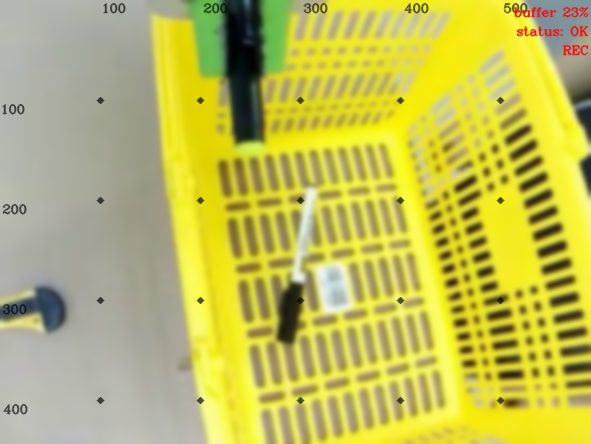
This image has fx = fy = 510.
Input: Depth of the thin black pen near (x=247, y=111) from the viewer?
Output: roughly 0.136m
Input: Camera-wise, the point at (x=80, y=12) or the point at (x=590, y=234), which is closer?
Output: the point at (x=590, y=234)
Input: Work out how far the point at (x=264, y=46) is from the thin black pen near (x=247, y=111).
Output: roughly 0.018m
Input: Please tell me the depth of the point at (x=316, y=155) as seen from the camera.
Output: roughly 0.464m
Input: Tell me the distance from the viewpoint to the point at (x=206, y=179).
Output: roughly 0.431m
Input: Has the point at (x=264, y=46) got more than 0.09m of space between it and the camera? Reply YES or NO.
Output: YES
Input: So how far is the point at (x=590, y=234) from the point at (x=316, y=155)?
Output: roughly 0.252m
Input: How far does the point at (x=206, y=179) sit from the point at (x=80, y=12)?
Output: roughly 0.229m
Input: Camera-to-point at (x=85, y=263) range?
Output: roughly 0.400m
